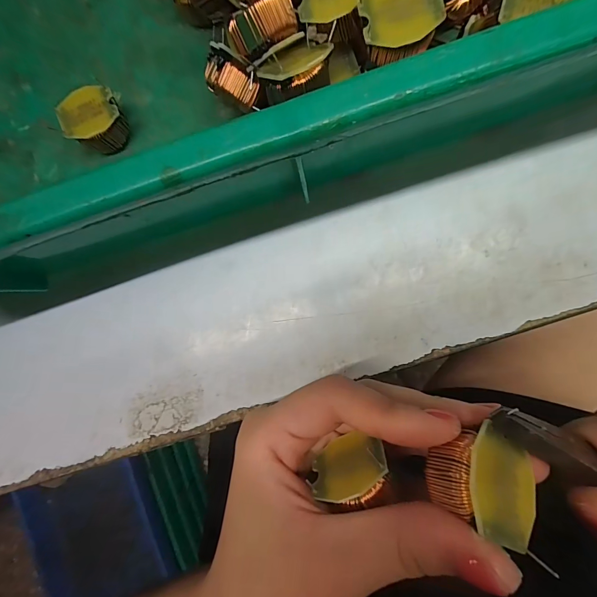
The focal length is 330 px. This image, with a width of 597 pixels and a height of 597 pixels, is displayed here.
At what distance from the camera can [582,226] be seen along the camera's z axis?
160 mm

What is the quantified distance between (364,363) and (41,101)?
0.800 feet

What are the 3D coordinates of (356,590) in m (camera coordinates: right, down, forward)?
(0.018, 0.089, 0.101)

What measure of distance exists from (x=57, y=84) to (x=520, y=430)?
284 millimetres

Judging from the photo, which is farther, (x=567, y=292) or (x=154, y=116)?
(x=154, y=116)

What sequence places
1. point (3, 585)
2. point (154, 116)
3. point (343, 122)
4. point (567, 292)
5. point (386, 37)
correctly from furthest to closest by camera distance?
point (3, 585), point (154, 116), point (567, 292), point (386, 37), point (343, 122)

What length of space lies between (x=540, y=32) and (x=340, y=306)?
0.398ft

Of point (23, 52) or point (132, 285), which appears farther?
point (23, 52)

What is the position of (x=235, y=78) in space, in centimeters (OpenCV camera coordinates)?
(-3.0, -10.3, 15.6)

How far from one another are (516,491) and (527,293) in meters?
0.101

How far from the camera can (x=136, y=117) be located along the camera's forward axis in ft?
0.627

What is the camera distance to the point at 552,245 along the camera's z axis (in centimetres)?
16.2

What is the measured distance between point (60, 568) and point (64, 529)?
0.226 ft

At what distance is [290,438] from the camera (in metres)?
0.125

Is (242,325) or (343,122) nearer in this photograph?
(343,122)

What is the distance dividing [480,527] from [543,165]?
0.541ft

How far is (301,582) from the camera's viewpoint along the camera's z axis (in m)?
0.105

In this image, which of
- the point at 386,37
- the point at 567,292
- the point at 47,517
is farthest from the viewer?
the point at 47,517

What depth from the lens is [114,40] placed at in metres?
0.196

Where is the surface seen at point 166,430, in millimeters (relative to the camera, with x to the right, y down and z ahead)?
(-71, 71, 178)

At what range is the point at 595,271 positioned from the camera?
6.25 inches

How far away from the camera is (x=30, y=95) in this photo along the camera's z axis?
0.201 m

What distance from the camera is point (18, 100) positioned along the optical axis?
0.663 feet
